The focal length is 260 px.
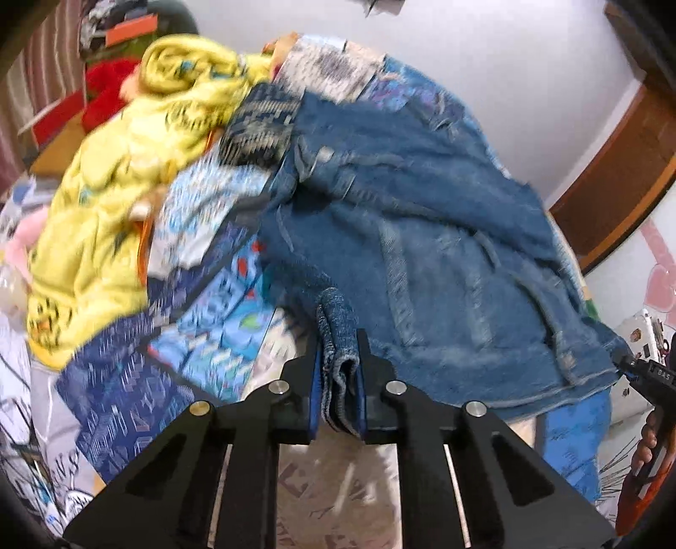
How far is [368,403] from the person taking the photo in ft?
0.24

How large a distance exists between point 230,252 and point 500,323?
238 millimetres

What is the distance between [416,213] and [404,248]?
0.06 meters

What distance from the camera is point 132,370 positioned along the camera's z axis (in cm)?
13.0

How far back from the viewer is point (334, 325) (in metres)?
0.11

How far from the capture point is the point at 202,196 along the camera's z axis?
0.26 m

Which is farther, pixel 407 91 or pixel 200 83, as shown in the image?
pixel 407 91

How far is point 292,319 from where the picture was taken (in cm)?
20.1

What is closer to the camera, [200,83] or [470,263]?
[470,263]

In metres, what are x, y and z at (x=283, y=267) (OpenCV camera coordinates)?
(-0.041, -0.004, 0.195)

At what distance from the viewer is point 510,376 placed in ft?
0.45

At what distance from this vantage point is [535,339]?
155 millimetres

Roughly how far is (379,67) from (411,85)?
0.11 metres

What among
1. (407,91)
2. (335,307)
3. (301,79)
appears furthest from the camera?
(407,91)

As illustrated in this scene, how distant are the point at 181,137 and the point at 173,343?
10.60 inches

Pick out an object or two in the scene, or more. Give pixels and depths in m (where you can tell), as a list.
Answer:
- patchwork blue quilt (203, 338): 0.166 m
- yellow garment (105, 219)
- denim jacket (422, 236): 0.229 m

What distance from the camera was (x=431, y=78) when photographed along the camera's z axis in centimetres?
114.9

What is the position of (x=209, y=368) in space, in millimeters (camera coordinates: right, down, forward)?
(-88, 65, 154)
